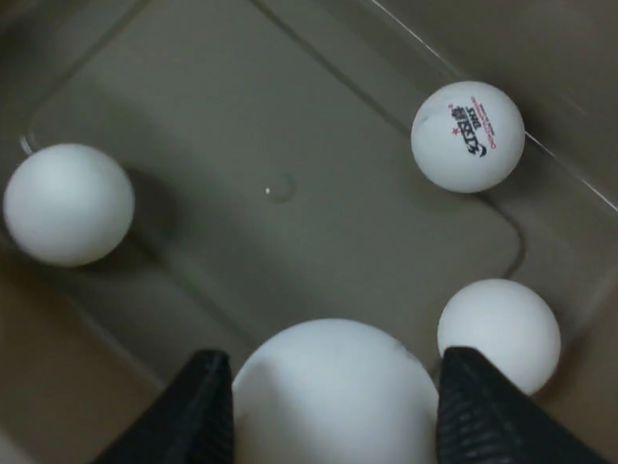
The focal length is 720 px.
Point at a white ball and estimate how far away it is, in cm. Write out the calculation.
Pixel: (70, 201)
Opposite edges: (4, 205), (134, 205)
Apparent span = 134 - 4 = 130 px
True span ≈ 4.1 cm
Depth = focal length · true span / apparent span = 720 · 4.1 / 130 = 22.7 cm
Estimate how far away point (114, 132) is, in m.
0.267
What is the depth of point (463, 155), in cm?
25.1
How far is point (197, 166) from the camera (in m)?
0.269
